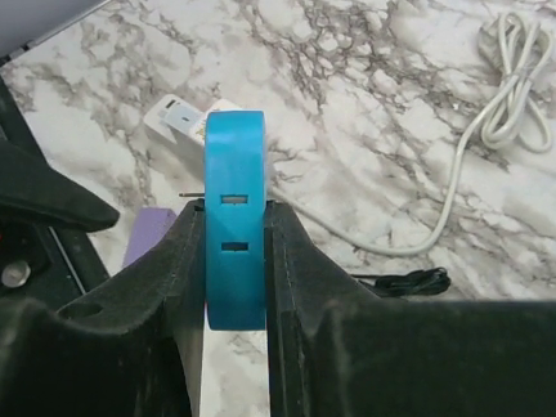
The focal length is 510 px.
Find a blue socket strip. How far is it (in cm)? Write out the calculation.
Pixel: (234, 134)
Edge pixels: (235, 111), (235, 330)
Size in the image = 330 − 111 = 219 px
Actual size ≈ 6.0 cm
Depth = focal length × actual size ÷ size in the image = 510 × 6.0 ÷ 219 = 14.0 cm
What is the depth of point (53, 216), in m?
0.14
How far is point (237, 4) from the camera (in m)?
0.69
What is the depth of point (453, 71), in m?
0.57
